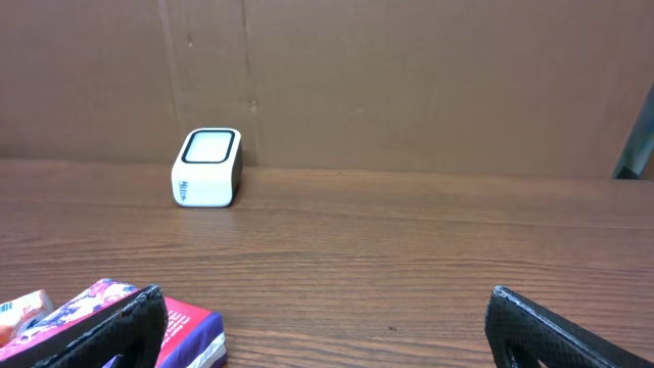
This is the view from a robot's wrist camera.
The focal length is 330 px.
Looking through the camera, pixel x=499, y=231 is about 45.8 cm away.
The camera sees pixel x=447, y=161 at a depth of 62.2 cm.
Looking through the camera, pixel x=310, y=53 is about 55.9 cm away.
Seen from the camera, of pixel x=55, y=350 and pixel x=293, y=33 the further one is pixel x=293, y=33.
